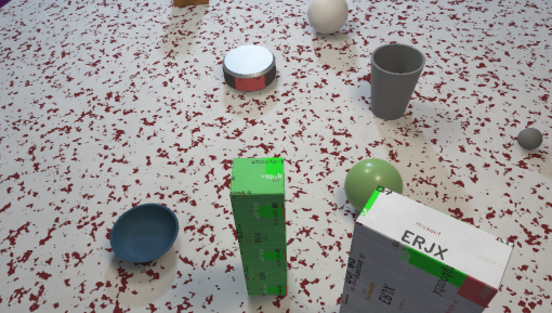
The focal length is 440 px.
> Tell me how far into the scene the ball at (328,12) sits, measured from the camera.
29.5 inches
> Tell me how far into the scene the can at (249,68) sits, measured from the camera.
27.0 inches
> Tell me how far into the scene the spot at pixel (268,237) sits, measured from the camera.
15.3 inches
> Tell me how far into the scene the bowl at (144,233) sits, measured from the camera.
20.7 inches
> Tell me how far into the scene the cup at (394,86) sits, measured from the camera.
23.3 inches
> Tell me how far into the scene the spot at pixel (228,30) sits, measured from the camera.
32.4 inches
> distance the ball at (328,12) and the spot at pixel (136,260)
19.9 inches
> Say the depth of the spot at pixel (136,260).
19.1 inches
